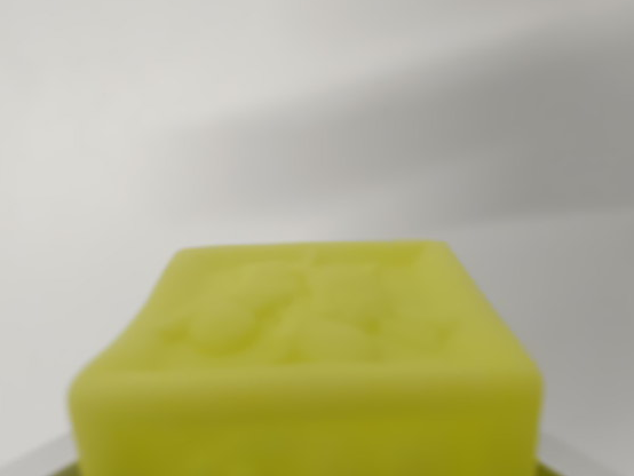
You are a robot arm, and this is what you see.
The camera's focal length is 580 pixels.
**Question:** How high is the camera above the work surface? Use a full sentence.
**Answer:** The camera is 24.6 cm above the work surface.

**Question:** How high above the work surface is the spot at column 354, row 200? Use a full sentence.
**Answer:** Relative to the work surface, the height of the spot at column 354, row 200 is 0.0 cm.

